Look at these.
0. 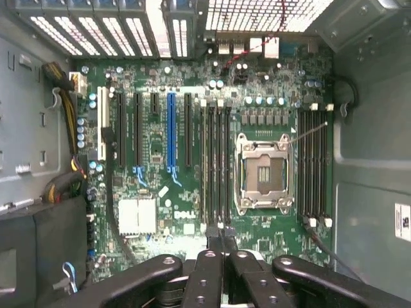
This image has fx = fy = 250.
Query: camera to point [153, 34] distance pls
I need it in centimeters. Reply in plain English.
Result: Roughly 25 cm.
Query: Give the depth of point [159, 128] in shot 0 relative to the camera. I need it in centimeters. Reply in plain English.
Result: Roughly 31 cm from the viewpoint.
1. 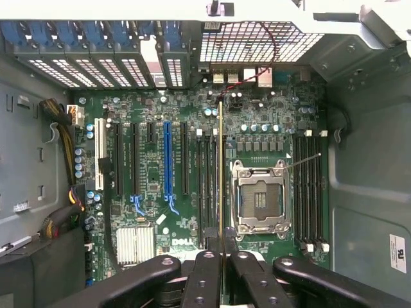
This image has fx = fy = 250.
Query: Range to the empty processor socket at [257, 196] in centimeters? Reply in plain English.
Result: Its depth is about 32 cm.
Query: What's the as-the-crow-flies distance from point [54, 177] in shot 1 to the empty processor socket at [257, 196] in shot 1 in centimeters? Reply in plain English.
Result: I'd say 24 cm.
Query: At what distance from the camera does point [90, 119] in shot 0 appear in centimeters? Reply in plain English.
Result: 30 cm or so.
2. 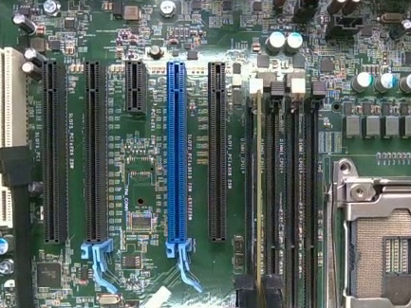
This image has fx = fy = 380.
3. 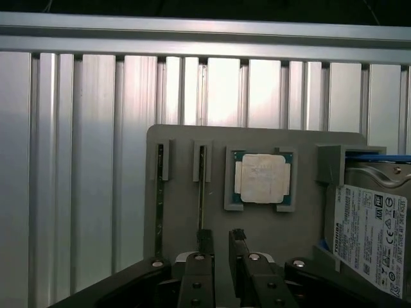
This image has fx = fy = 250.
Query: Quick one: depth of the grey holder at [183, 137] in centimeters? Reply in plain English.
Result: Around 24 cm.
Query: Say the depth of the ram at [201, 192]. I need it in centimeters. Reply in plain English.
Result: The camera is 22 cm from the ram at [201, 192].
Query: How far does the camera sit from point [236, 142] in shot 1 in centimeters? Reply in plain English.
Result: Approximately 32 cm.
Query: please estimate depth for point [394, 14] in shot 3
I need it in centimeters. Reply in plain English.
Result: Roughly 108 cm.
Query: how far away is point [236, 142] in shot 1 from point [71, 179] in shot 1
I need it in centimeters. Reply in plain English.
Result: 21 cm
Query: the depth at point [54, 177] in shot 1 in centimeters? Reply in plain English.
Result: 28 cm from the camera.
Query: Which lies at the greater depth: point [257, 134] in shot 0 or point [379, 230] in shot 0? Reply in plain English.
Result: It's point [257, 134] in shot 0.
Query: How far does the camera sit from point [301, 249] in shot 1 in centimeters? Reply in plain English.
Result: Approximately 31 cm.
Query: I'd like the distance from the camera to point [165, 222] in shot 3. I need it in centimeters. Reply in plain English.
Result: It's 23 cm away.
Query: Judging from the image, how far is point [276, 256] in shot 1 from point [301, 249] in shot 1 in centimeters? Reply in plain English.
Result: roughly 3 cm
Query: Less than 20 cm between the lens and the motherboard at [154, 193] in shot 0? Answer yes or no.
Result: No.
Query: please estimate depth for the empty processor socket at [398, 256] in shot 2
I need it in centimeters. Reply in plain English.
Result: Estimated at 19 cm.
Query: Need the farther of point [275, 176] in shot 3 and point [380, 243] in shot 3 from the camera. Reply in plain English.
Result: Point [275, 176] in shot 3 is deeper.
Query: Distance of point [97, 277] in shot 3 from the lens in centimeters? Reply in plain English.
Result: Maybe 24 cm.
